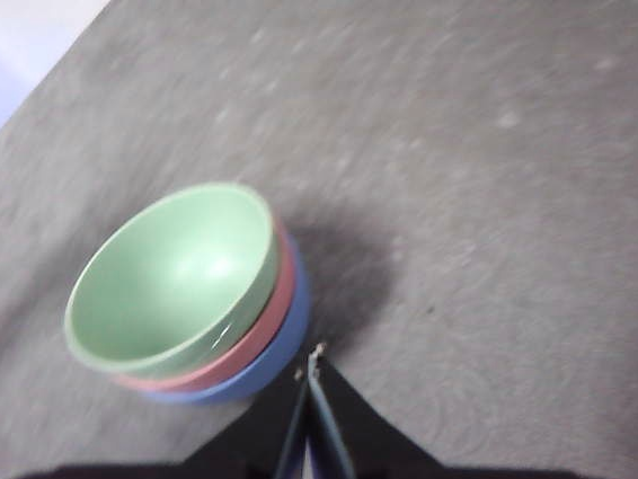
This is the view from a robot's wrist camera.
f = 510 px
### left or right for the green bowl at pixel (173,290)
left

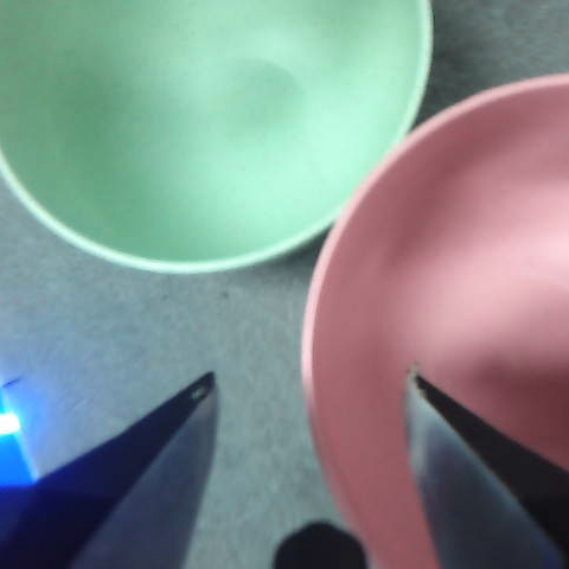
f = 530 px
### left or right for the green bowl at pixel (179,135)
left

